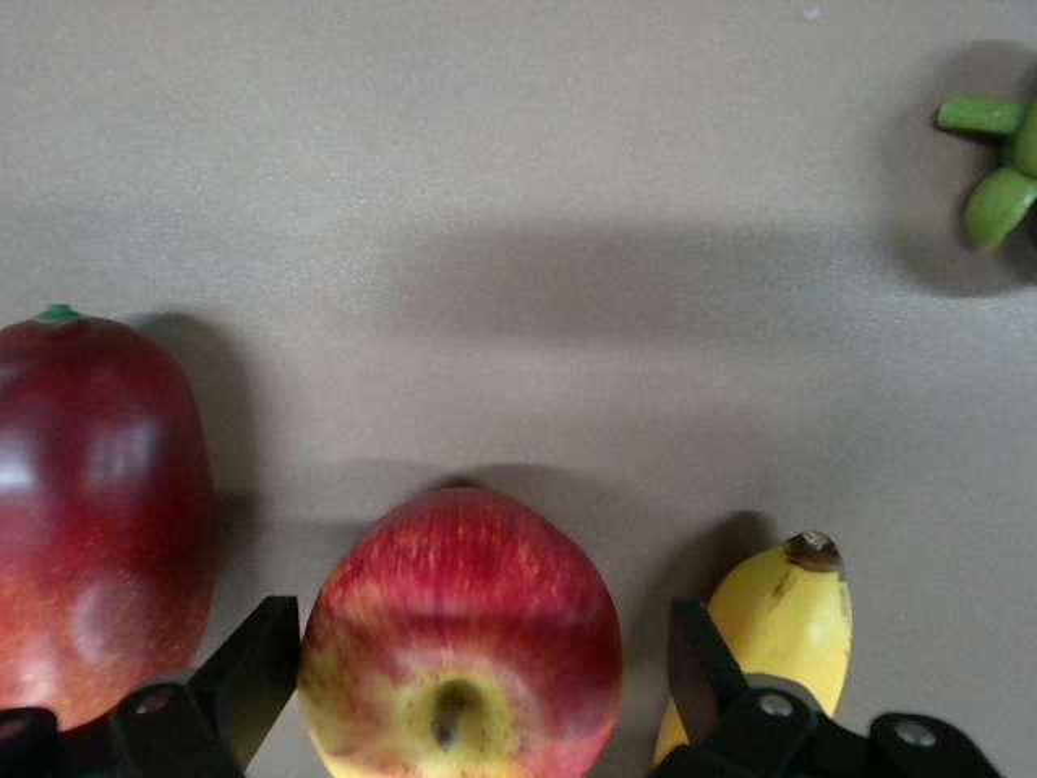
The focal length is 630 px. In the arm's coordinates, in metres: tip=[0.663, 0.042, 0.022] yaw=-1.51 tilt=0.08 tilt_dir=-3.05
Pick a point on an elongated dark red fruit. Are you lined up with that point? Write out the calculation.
Elongated dark red fruit: at (98, 519)
Going straight down, the gripper lands at: (484, 633)
Error right in the image ≈ -0.081 m
Error up in the image ≈ 0.041 m
Image right, in the arm's axes = (cos(yaw), sin(yaw)) = (cos(-1.51), sin(-1.51)) = (0.061, -0.998)
Image up, in the arm's axes = (-sin(yaw), cos(yaw)) = (0.998, 0.061)
Move = error right × image right + error up × image up = -0.081 × (0.061, -0.998) + 0.041 × (0.998, 0.061) = (0.036, 0.083) m
New position = tip + move = (0.663, 0.042) + (0.036, 0.083) = (0.699, 0.125) m
Distance to move = √(0.036² + 0.083²) = 0.090 m
Lined up (within 0.02 m)? 0.090 ≥ 0.02, so no
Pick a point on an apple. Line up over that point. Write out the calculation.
Apple: at (462, 650)
Going straight down, the gripper lands at: (484, 633)
Error right in the image ≈ -0.002 m
Error up in the image ≈ 0.017 m (measured parallel to the ground, though from here the point appears below the landing spot)
Image right, in the arm's axes = (cos(yaw), sin(yaw)) = (cos(-1.51), sin(-1.51)) = (0.061, -0.998)
Image up, in the arm's axes = (-sin(yaw), cos(yaw)) = (0.998, 0.061)
Move = error right × image right + error up × image up = -0.002 × (0.061, -0.998) + 0.017 × (0.998, 0.061) = (0.017, 0.003) m
New position = tip + move = (0.663, 0.042) + (0.017, 0.003) = (0.680, 0.045) m
Distance to move = √(0.017² + 0.003²) = 0.017 m
Lined up before the move (within 0.02 m)? 0.017 < 0.02, so yes
